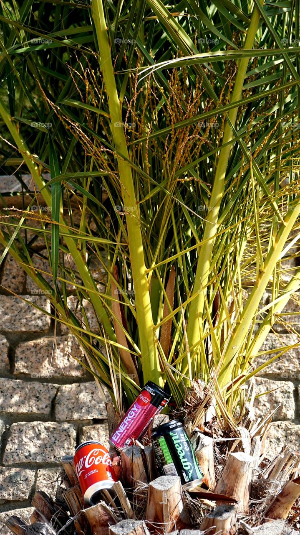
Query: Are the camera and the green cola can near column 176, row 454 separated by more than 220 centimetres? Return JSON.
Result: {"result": false}
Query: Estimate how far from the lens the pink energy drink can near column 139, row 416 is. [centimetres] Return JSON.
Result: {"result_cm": 115.4}
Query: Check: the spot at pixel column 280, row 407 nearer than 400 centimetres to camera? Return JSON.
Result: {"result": true}
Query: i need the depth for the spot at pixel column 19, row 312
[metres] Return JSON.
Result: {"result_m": 1.713}
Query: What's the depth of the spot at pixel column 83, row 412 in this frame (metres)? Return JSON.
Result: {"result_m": 1.640}
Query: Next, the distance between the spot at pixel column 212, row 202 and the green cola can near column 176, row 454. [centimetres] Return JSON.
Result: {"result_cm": 46.6}
